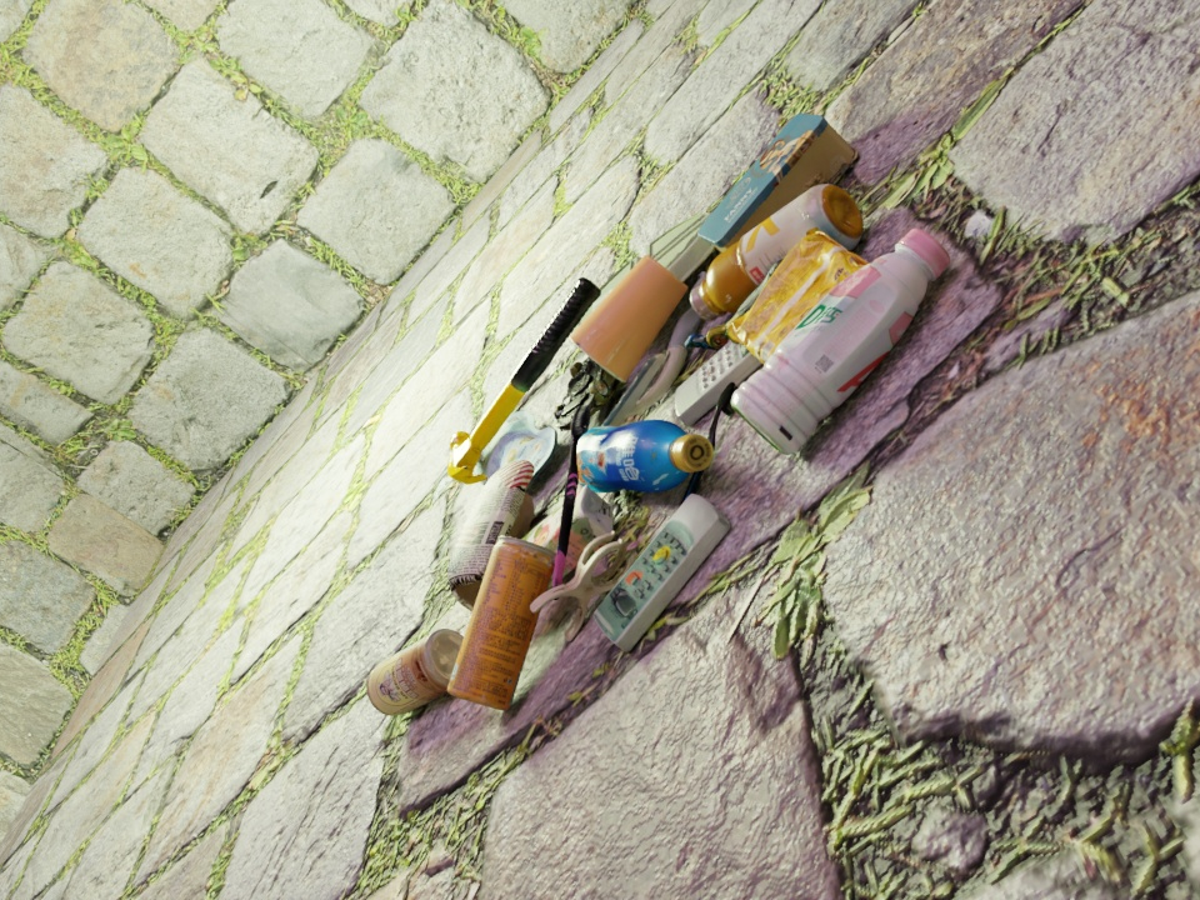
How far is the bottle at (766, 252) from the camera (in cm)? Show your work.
Edges: (688, 297), (857, 206)
Actual size: about 18.3 cm
Size in pixels = sqrt((857 - 688)^2 + (297 - 206)^2) = 192 px
Focal length: about 1150 px
Distance = focal length * actual size / size in pixels = 1150 * 18.3 / 192 = 109.6 cm
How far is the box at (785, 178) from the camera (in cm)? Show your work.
Edges: (833, 128), (715, 247)
Actual size: about 17.5 cm
Size in pixels = sqrt((833 - 715)^2 + (247 - 128)^2) = 168 px
Distance = focal length * actual size / size in pixels = 1150 * 17.5 / 168 = 119.8 cm
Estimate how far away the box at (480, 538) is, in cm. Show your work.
Edges: (532, 464), (456, 595)
Actual size: about 15.6 cm
Size in pixels = sqrt((532 - 456)^2 + (595 - 464)^2) = 151 px
Distance = focal length * actual size / size in pixels = 1150 * 15.6 / 151 = 118.8 cm
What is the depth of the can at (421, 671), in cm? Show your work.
Edges: (367, 692), (463, 637)
Actual size: about 11.0 cm
Size in pixels = sqrt((463 - 367)^2 + (692 - 637)^2) = 111 px
Distance = focal length * actual size / size in pixels = 1150 * 11.0 / 111 = 114.0 cm
